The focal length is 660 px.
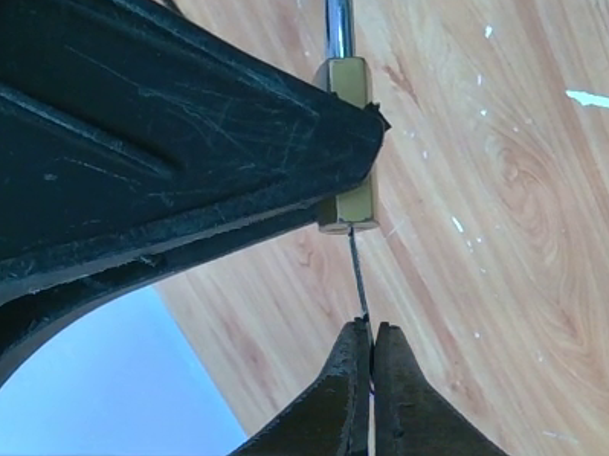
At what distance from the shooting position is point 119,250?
4.37 inches

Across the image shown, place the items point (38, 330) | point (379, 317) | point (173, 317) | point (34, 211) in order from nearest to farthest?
point (34, 211)
point (38, 330)
point (379, 317)
point (173, 317)

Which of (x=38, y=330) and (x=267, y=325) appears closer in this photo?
(x=38, y=330)

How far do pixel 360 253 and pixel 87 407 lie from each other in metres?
0.448

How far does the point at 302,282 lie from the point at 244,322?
0.468 feet

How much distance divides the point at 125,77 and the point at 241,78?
19mm

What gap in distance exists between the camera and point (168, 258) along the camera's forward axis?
15.5cm

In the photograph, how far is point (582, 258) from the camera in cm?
26.9

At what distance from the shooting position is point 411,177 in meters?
0.328

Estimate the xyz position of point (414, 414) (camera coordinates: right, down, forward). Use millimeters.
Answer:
(15, 26, 89)

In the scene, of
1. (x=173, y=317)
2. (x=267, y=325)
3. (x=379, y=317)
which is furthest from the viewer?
(x=173, y=317)

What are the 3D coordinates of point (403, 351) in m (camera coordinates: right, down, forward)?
(0.018, 0.022, 0.118)

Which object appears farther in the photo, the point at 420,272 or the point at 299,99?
the point at 420,272

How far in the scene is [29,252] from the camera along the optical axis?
4.36 inches

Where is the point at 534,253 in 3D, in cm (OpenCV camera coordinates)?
(10.4, 1.2, 28.9)

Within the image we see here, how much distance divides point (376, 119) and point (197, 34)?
33 mm

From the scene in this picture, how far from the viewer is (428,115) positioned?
0.298 meters

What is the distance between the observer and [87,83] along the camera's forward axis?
116mm

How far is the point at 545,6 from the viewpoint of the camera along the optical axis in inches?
8.95

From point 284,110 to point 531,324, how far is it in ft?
0.777

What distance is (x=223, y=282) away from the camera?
0.585m

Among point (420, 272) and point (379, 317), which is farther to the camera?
point (379, 317)
